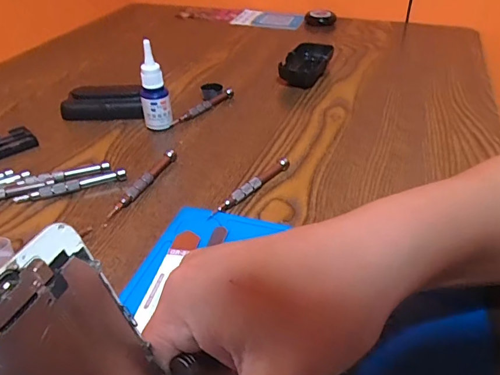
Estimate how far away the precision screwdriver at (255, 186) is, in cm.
38.0
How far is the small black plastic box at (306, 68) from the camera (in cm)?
58.2
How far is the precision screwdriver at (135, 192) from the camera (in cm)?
38.7
